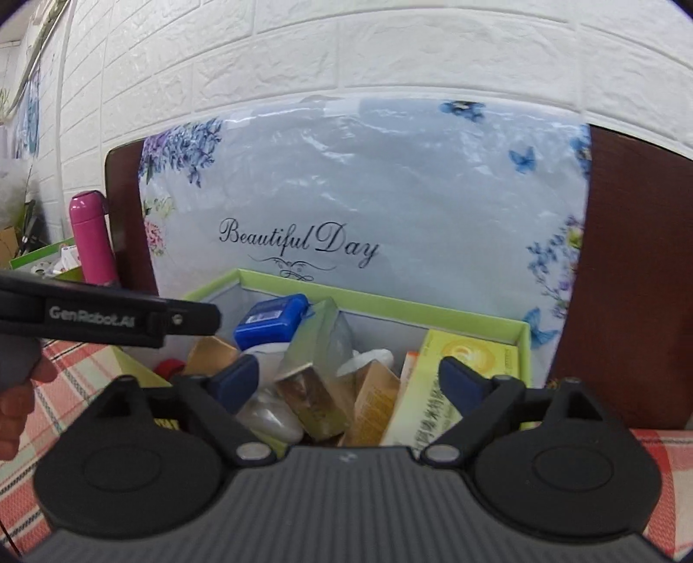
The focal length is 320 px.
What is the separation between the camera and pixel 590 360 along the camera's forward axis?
0.657 feet

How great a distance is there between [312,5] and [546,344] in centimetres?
35.7

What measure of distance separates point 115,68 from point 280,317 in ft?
1.737

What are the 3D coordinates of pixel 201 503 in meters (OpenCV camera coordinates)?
(-0.024, 0.036, 0.039)

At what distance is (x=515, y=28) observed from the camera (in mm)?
163

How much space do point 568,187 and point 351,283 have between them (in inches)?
7.30

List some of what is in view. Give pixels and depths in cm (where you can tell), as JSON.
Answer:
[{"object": "green-rimmed box", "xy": [432, 314], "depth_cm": 23.9}, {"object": "clear-wrapped carton", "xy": [316, 377]}, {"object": "blue case", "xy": [273, 321], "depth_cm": 24.0}, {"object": "yellow medicine box", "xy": [426, 389], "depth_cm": 16.2}, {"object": "gold box", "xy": [377, 401]}, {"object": "pink bottle", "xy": [91, 238], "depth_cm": 38.4}]

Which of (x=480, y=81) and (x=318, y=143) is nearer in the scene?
(x=480, y=81)

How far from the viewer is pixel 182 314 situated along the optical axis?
142mm

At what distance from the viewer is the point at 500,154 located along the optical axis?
0.617ft

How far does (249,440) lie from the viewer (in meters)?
0.061

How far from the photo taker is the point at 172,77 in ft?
1.004

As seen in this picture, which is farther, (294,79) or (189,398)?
(294,79)

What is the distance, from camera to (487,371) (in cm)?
17.3

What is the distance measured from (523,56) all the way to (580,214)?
0.126m

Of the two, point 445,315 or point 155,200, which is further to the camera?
point 155,200

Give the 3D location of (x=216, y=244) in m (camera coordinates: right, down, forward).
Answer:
(-0.138, -0.037, 0.321)

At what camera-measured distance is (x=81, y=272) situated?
0.416 m
